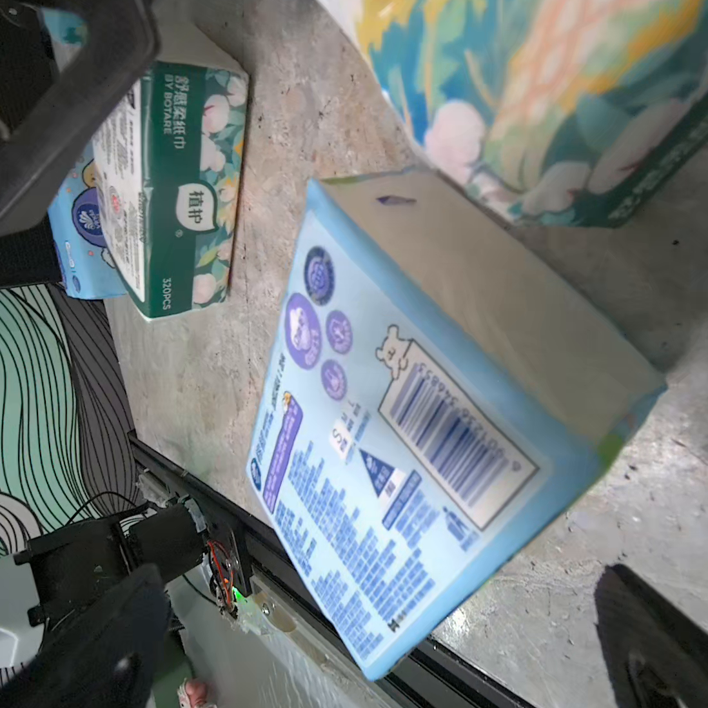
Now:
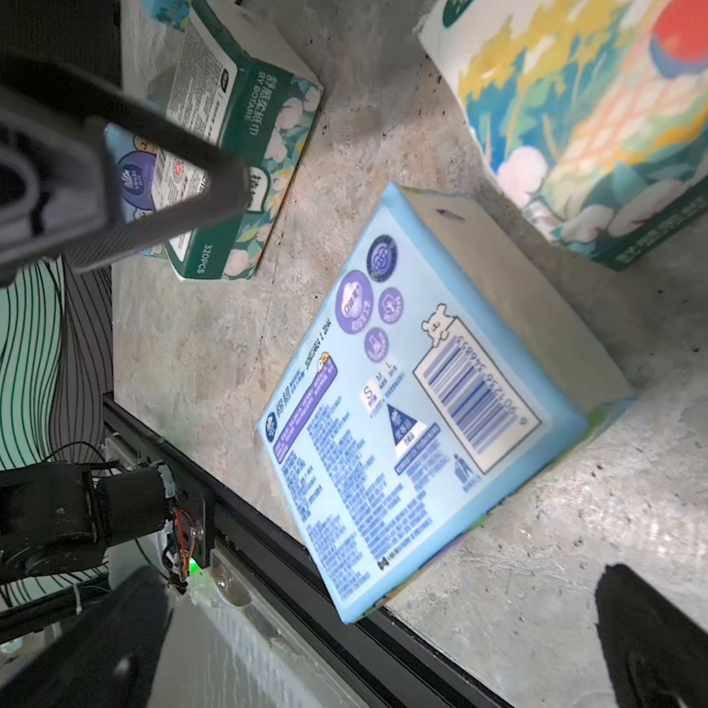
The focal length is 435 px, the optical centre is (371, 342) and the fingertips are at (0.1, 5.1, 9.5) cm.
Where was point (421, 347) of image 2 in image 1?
[381, 381]
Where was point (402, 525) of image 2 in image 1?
[404, 586]
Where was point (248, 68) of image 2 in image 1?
[151, 73]
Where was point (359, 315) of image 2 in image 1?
[310, 346]
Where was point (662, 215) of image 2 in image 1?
[661, 149]
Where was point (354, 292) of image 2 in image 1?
[300, 319]
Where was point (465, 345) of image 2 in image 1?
[429, 374]
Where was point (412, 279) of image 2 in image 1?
[355, 298]
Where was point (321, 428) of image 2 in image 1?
[301, 476]
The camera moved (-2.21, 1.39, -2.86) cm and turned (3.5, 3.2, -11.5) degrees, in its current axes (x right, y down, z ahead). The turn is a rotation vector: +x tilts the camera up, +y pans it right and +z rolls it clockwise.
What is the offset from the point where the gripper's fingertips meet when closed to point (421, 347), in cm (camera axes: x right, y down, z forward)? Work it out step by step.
In image 1: (381, 381)
Lens distortion: small
With the camera's turn undone = (381, 381) rotated by (-3.5, -3.2, 11.5) degrees = (346, 407)
Disparity in x = 346 - 421 = -75 px
Pixels from centre = 346 - 371 = -25 px
Depth = (focal length · move right - pixels from centre · move ahead) / disparity = (435 · (-2.21) - (-25) · (-2.86)) / (-75) = (-961.35 - 71.5) / (-75) = -1032.85 / (-75) = 13.8 cm
Right of the camera = (x - centre x) · depth / focal length = (421 - 371) · 13.8 / 435 = 1.6 cm
Down from the camera = (y - centre y) · depth / focal length = (347 - 342) · 13.8 / 435 = 0.2 cm
From the fingertips = (right, down, depth) - fingertips = (1.6, 0.2, 13.8) - (0.1, 5.1, 9.5) = (1.5, -4.9, 4.3) cm
Would the fingertips close on that exact spot? no
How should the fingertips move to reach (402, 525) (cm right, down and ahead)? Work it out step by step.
In image 1: (404, 586)
Lens distortion: small
With the camera's turn undone = (404, 586) rotated by (-3.5, -3.2, 11.5) degrees = (327, 621)
Disparity in y = 621 - 525 = 96 px
Pixels from centre = 621 - 342 = 279 px
Depth = (focal length · move down - pixels from centre · move ahead) / disparity = (435 · 1.39 - 279 · (-2.86)) / 96 = (604.65 - (-797.94)) / 96 = 1402.59 / 96 = 14.6 cm
Right of the camera ≈ 1.1 cm
Down from the camera ≈ 5.7 cm
From the fingertips = (right, down, depth) - fingertips = (1.1, 5.7, 14.6) - (0.1, 5.1, 9.5) = (1.0, 0.6, 5.1) cm
Would the fingertips close on that exact spot? no
